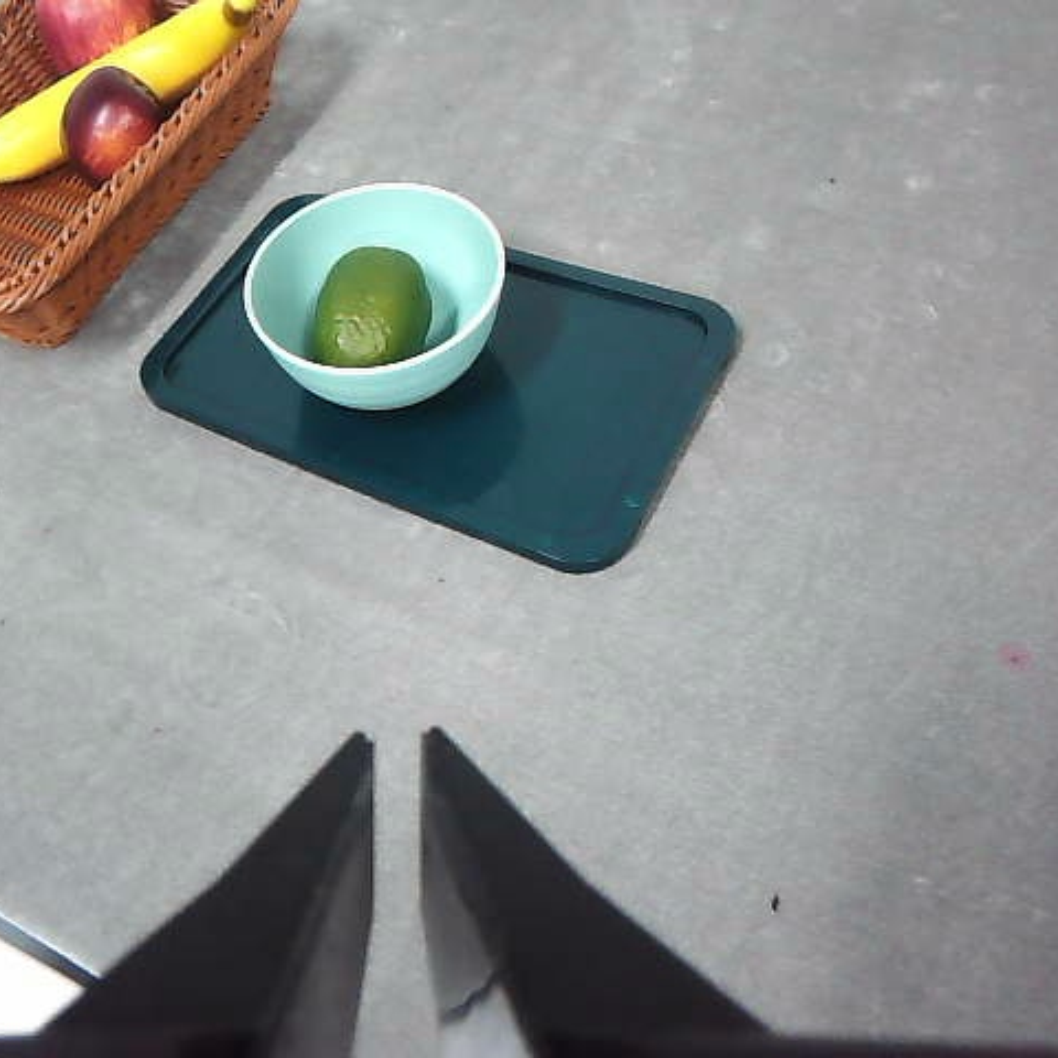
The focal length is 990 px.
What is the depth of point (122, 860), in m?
0.381
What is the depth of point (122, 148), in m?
0.544
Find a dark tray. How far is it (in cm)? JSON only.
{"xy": [596, 422], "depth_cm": 45.4}
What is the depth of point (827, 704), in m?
0.372
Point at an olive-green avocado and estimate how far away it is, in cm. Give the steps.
Position in the image: (371, 305)
Endpoints: (316, 307), (430, 307)
Apparent size = 430 - 316 = 114 px
True size ≈ 5.3 cm
Depth = focal length × true size / apparent size = 990 × 5.3 / 114 = 46.0 cm
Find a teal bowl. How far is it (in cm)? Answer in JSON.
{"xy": [474, 274], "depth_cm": 46.0}
